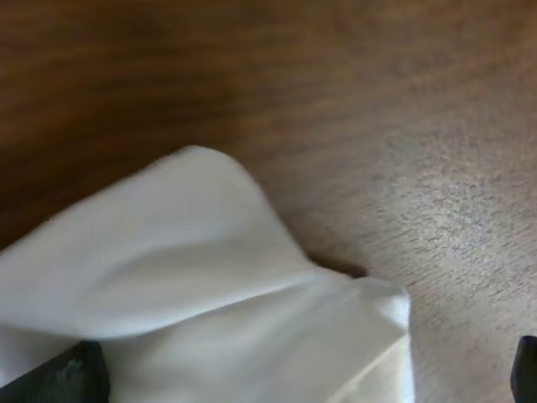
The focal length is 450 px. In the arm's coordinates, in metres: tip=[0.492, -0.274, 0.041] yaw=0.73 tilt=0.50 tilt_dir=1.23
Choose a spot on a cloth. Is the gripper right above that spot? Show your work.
Cloth: at (255, 343)
Going straight down, the gripper lands at: (259, 300)
Error right in the image: about -0.001 m
Error up in the image: about -0.012 m
Image right, in the arm's axes = (cos(yaw), sin(yaw)) = (cos(0.73), sin(0.73)) = (0.745, 0.667)
Image up, in the arm's axes = (-sin(yaw), cos(yaw)) = (-0.667, 0.745)
Move = error right * image right + error up * image up = -0.001 * (0.745, 0.667) + (-0.012) * (-0.667, 0.745) = (0.007, -0.010) m
Goal = tip + move = (0.492, -0.274) + (0.007, -0.010) = (0.499, -0.284) m
Length of the move = sqrt(0.007^2 + (-0.010)^2) = 0.012 m
Lined up (within 0.02 m)? 0.012 < 0.02, so yes
